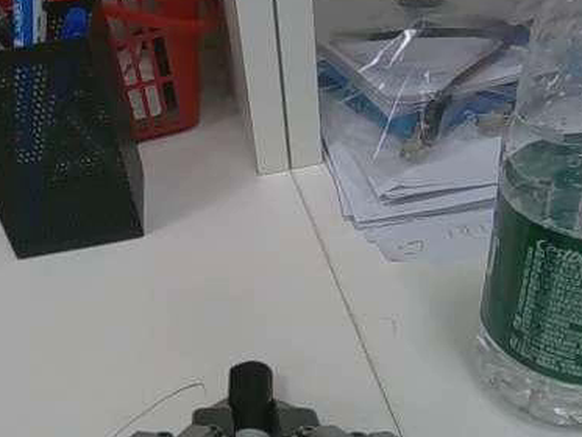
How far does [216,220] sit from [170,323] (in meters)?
0.079

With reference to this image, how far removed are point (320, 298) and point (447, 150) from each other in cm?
12.0

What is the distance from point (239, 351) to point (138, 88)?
0.695ft

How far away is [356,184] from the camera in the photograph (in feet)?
1.095

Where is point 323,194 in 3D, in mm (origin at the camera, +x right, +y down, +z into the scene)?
(17, -12, 343)

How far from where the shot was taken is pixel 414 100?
1.136ft

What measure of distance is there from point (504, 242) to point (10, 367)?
0.206m

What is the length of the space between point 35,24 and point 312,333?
202mm

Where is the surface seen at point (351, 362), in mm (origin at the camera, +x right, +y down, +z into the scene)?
(24, 58, 243)

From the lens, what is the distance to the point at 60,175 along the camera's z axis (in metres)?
0.297

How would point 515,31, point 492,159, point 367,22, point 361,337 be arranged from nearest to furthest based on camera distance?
1. point 361,337
2. point 492,159
3. point 515,31
4. point 367,22

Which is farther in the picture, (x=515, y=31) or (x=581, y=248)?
(x=515, y=31)

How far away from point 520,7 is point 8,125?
0.382 m

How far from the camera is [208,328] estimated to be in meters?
0.265

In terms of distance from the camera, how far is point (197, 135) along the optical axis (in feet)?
1.368

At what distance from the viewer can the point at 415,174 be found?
326 millimetres

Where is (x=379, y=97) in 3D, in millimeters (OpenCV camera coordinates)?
(48, -65, 350)

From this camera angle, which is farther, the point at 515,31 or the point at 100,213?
the point at 515,31

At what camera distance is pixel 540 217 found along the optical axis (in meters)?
0.174

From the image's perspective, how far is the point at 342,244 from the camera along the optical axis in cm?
30.5

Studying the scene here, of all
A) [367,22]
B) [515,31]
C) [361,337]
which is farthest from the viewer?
[367,22]

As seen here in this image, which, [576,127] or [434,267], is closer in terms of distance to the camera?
[576,127]

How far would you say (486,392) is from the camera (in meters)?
0.226
